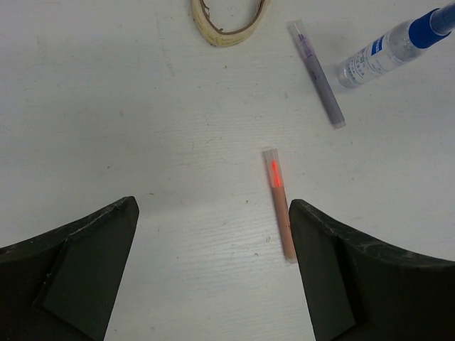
**Am I, at my fingertips, closer than 0.1 m to the orange pen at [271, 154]?**
No.

**Am I, at my fingertips, closer than 0.44 m to the blue-capped bottle?**
Yes.

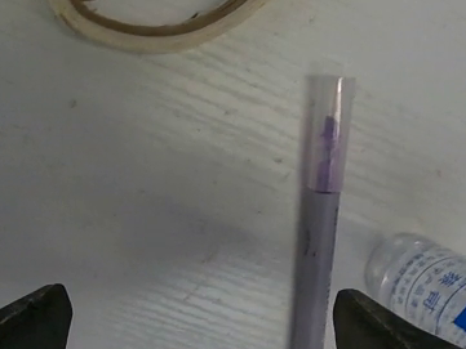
**Am I, at my fingertips, closer than 0.038 m to the pen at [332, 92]?**
No.

**Am I, at my fingertips, closer than 0.17 m to the blue-capped bottle?**
Yes.

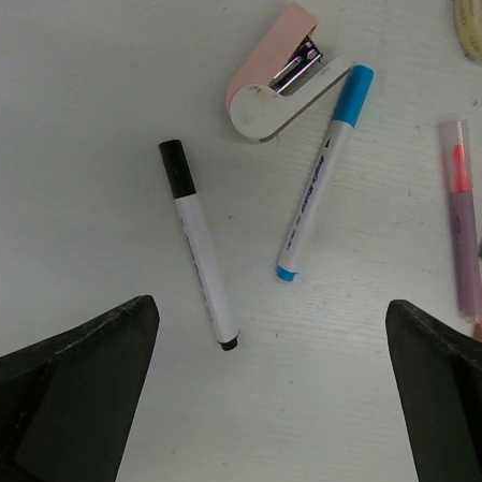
**Am I, at my fingertips, closer than 0.085 m to the grey-purple pen at [454, 128]?**
No.

